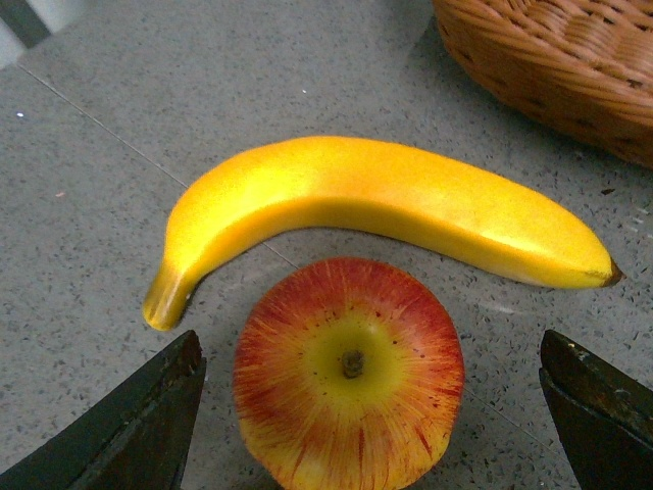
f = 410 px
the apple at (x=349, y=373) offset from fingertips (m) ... left: 0.003 / down: 0.011 / back: 0.001
